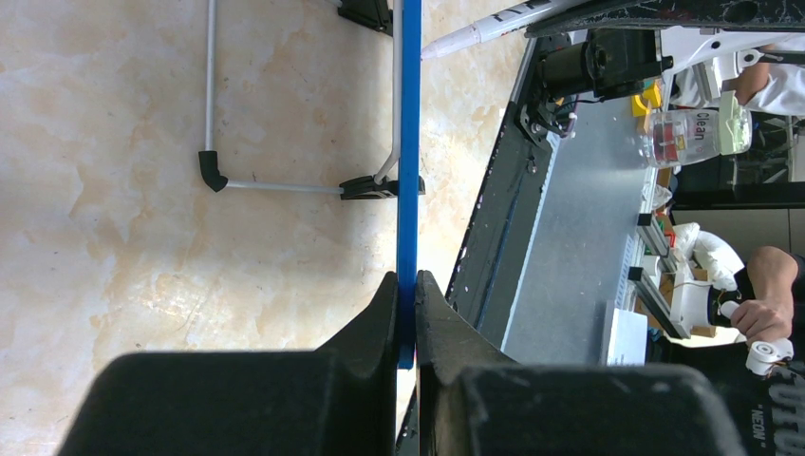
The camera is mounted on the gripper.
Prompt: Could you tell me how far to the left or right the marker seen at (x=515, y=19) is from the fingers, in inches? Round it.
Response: 2 inches to the right

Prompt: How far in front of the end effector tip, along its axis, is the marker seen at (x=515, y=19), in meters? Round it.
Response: About 0.10 meters

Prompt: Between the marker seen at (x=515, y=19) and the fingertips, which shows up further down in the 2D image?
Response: The fingertips

